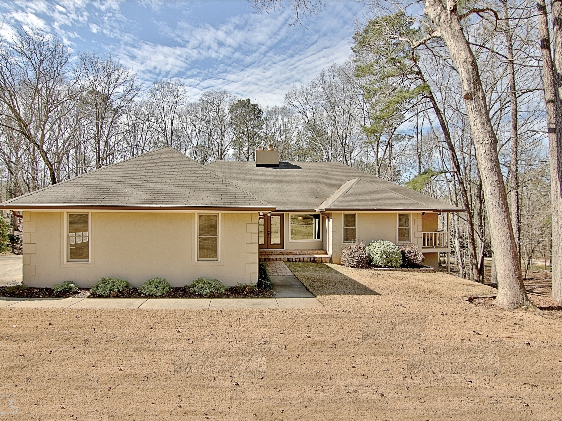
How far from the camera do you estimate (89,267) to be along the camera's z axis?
7856mm

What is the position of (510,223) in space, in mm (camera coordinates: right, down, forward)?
(5762, 336, 7546)

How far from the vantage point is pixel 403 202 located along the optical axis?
45.5 ft

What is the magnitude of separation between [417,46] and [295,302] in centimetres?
864

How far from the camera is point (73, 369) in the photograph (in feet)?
12.7

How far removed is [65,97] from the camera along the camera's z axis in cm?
1912

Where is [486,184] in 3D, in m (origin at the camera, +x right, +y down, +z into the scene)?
(5.25, -0.67, 7.66)

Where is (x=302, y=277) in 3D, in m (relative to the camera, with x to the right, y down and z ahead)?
(0.73, 2.34, 10.25)

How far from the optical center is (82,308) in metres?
6.31

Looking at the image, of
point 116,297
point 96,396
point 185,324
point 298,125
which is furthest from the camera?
point 298,125

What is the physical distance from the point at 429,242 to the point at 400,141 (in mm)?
12022

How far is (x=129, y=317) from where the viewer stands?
581cm

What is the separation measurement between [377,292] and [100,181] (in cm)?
888

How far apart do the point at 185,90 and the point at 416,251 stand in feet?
84.7

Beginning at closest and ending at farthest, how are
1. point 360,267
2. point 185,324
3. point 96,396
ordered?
point 96,396
point 185,324
point 360,267

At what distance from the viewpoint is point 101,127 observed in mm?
22783

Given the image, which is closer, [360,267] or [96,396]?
[96,396]

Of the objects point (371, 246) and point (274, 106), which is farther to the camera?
point (274, 106)

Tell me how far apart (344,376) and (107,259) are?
6.94 m

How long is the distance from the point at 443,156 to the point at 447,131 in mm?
6437

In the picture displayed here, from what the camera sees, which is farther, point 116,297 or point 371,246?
point 371,246

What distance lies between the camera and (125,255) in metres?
7.93

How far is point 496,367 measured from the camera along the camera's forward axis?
174 inches
